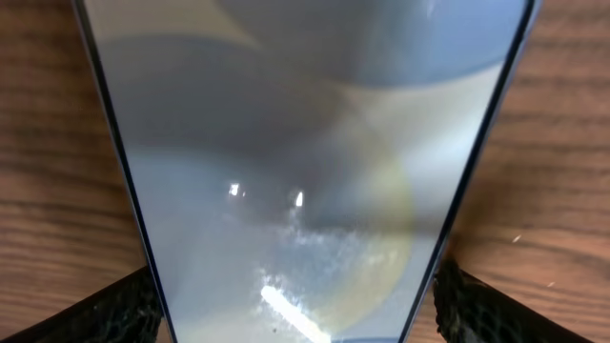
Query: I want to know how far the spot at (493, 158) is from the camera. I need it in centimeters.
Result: 7.3 cm
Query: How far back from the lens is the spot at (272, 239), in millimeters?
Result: 85 mm
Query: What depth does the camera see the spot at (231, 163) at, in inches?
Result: 2.9 in
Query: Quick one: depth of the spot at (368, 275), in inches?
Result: 3.6 in
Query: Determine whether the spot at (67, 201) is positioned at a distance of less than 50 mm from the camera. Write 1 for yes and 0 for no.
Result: 0
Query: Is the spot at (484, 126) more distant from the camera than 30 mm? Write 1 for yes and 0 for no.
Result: 1
